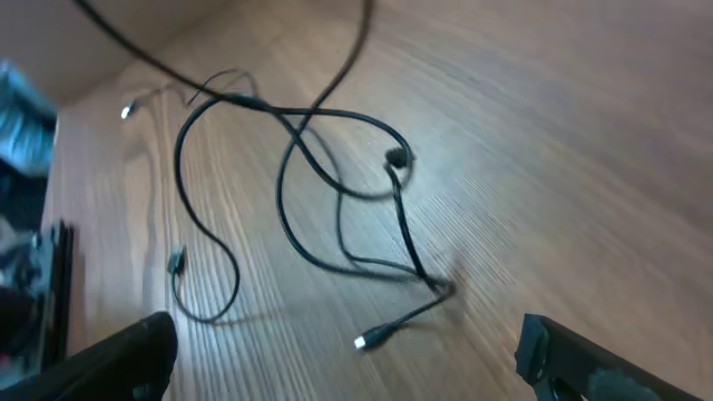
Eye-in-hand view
Less than 9 inches between the lens and the point at <433, 233>? -> no
Where along the depth axis is the point at <203, 55>, counting from the camera, in inches? Digits only. -> 26
Give the pixel coordinates of a plug. -> <368, 340>
